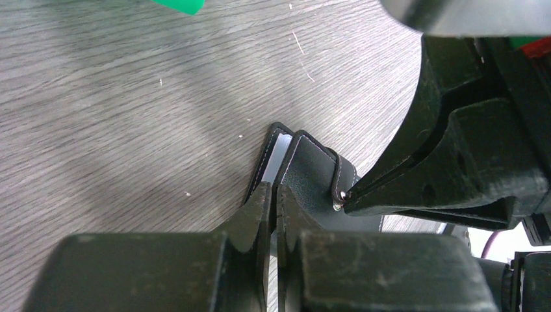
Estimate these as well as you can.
proximity winner the point at (266, 89) vs the point at (444, 176):
point at (444, 176)
camera depth of the point at (34, 73) (centimeters):
10.3
nearest pick (the point at (192, 153), the point at (245, 208)):
point at (245, 208)
the point at (349, 134) depth (centimeters):
23.4
camera-to-point at (291, 31) distance (centimeters):
19.5
